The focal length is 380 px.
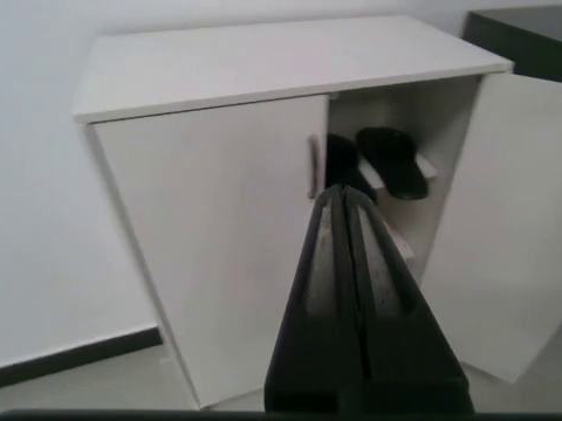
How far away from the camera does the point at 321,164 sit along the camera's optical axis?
48.2 cm

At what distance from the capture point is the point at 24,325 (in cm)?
90.3

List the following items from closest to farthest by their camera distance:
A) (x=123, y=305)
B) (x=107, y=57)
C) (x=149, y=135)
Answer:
(x=149, y=135)
(x=107, y=57)
(x=123, y=305)

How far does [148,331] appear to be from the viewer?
1.009m

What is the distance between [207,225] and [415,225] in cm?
46.0

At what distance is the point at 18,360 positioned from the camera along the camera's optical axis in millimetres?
963

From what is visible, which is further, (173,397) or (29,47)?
(173,397)

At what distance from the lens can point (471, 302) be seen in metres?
0.721

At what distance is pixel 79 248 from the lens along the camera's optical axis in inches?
31.89

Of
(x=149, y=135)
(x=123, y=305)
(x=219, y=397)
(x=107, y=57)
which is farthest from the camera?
(x=123, y=305)

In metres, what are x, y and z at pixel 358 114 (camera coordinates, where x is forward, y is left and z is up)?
(0.794, -0.164, 0.201)

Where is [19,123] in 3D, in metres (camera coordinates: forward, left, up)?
(0.639, 0.407, 0.137)

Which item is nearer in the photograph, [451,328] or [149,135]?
[149,135]

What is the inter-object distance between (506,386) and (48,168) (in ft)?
3.784

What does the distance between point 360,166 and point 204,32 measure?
328 millimetres

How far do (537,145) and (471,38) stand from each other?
0.328 meters

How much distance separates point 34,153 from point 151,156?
38.3 centimetres

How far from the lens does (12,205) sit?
719 millimetres

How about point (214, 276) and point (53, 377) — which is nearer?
point (214, 276)

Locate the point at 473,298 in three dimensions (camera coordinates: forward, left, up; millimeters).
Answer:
(714, -373, -171)

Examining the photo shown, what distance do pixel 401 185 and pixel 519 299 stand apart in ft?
1.034

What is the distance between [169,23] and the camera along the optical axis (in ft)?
1.975

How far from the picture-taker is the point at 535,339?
69.2 cm
